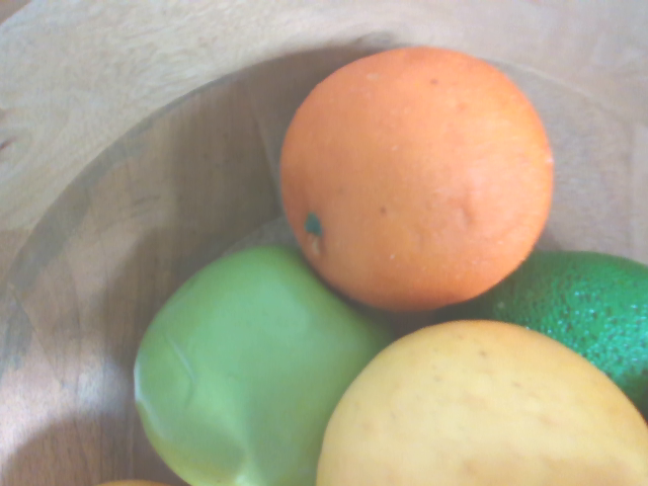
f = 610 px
From where the picture was taken, point (306, 241) is about 6.9 in away.
From the camera's viewpoint, the farther of point (159, 103) and point (132, 304) is point (132, 304).
The camera sees point (196, 129) at a depth of 7.5 in.
From the look of it, point (548, 56) is 7.2 in from the camera.
From the look of it, point (37, 105) is 6.7 in from the camera.
Straight-line distance, point (306, 241) to point (159, 103): 2.3 in.
The depth of point (111, 231) is 7.8 in.
